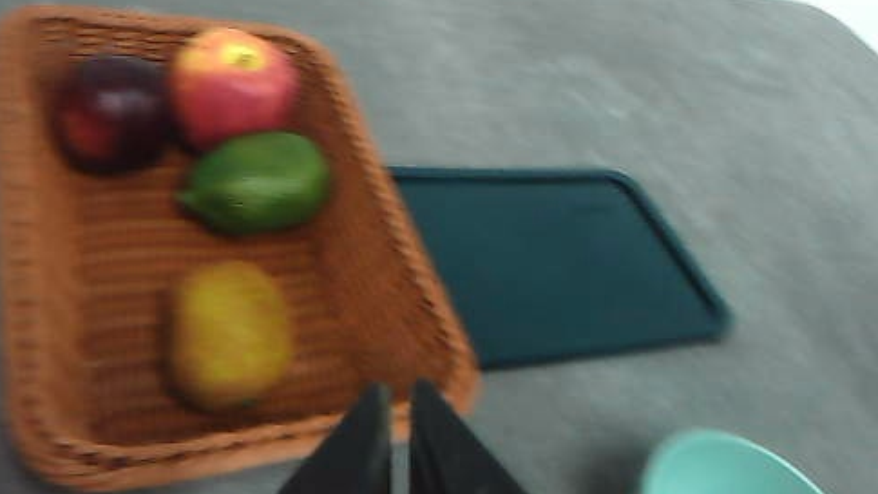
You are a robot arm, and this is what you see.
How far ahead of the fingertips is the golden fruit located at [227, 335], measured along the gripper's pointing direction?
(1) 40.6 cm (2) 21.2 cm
2
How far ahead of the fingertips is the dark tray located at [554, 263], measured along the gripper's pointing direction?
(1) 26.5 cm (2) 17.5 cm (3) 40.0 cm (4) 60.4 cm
3
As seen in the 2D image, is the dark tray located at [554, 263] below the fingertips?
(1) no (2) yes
1
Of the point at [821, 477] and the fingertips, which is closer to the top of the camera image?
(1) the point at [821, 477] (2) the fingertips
2
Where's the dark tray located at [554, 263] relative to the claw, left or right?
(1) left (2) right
2
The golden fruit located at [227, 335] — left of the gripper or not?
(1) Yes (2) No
1
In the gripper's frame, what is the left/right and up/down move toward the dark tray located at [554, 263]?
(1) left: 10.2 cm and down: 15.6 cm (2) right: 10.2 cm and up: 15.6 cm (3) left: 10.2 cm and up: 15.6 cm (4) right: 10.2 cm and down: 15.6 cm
4
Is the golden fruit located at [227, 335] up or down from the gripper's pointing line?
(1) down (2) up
1
